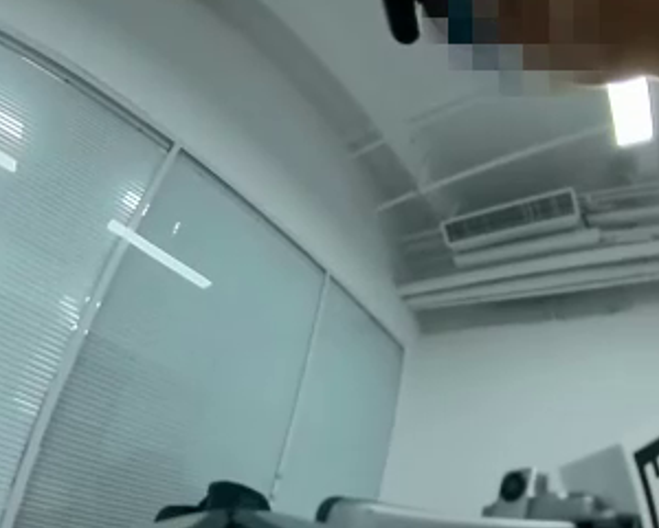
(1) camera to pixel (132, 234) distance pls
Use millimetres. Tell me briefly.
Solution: The distance between the lens and pixel (132, 234) is 1089 millimetres.
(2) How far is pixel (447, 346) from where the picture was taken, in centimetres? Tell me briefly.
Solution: Pixel (447, 346) has a depth from the camera of 263.6 centimetres.
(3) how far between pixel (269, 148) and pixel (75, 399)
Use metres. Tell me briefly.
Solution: The Euclidean distance from pixel (269, 148) to pixel (75, 399) measures 1.573 metres.
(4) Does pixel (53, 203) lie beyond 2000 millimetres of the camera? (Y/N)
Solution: N
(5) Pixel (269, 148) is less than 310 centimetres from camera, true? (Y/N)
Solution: Y
